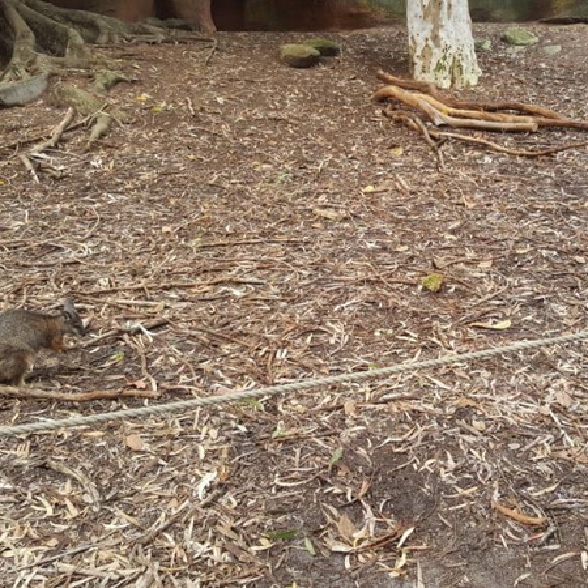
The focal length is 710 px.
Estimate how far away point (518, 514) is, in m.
3.041
